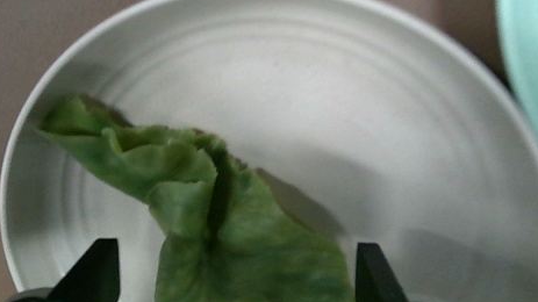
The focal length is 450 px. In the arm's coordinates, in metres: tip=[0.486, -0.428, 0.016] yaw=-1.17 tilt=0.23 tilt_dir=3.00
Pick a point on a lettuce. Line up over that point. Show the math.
Lettuce: at (253, 295)
Where the gripper would land: (240, 259)
Gap right in the image ≈ 0.005 m
Gap up in the image ≈ -0.016 m
Image right, in the arm's axes = (cos(yaw), sin(yaw)) = (cos(-1.17), sin(-1.17)) = (0.390, -0.921)
Image up, in the arm's axes = (-sin(yaw), cos(yaw)) = (0.921, 0.390)
Move = gap right × image right + gap up × image up = 0.005 × (0.390, -0.921) + (-0.016) × (0.921, 0.390) = (-0.013, -0.011) m
Goal = tip + move = (0.486, -0.428) + (-0.013, -0.011) = (0.473, -0.439) m
Distance to move = √((-0.013)² + (-0.011)²) = 0.017 m
Lined up already (within 0.02 m)? 0.017 < 0.02, so yes
